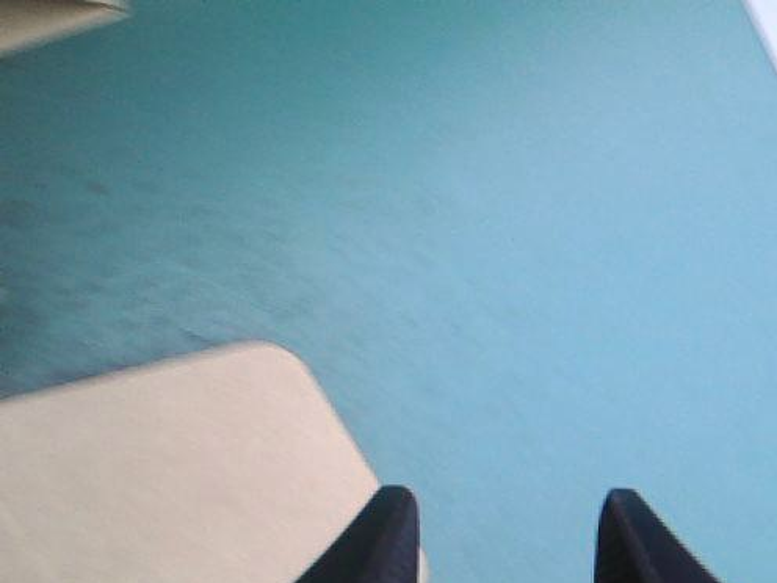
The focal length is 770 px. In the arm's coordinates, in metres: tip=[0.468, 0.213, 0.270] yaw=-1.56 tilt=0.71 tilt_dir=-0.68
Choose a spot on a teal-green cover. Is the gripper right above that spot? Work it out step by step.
Teal-green cover: at (549, 234)
Spot straight below the gripper: (260, 499)
Offset right in the image ≈ 0.113 m
Offset up in the image ≈ 0.114 m
Image right, in the arm's axes = (cos(yaw), sin(yaw)) = (cos(-1.56), sin(-1.56)) = (0.011, -1.000)
Image up, in the arm's axes = (-sin(yaw), cos(yaw)) = (1.000, 0.011)
Move = offset right * image right + offset up * image up = 0.113 * (0.011, -1.000) + 0.114 * (1.000, 0.011) = (0.115, -0.112) m
Target = tip + move = (0.468, 0.213) + (0.115, -0.112) = (0.583, 0.101) m
Length of the move = sqrt(0.115^2 + (-0.112)^2) = 0.161 m
Lined up (within 0.02 m)? 0.161 >= 0.02, so no
